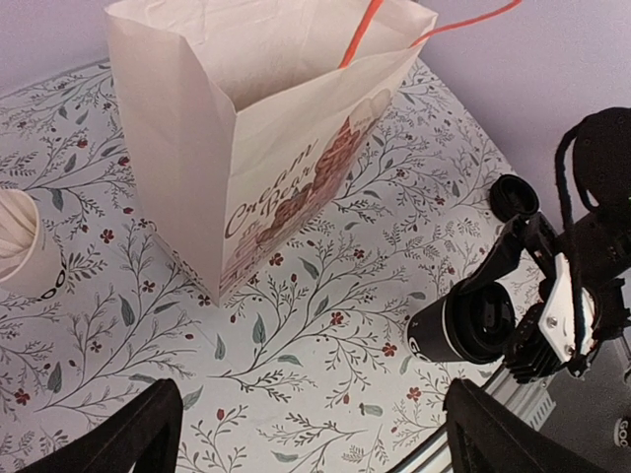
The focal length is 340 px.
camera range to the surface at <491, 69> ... 60.9 cm
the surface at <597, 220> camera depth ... 18.8 cm
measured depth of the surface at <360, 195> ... 45.4 cm
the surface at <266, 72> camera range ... 28.7 cm
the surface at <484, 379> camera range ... 38.3 cm
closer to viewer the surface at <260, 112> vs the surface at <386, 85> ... the surface at <260, 112>
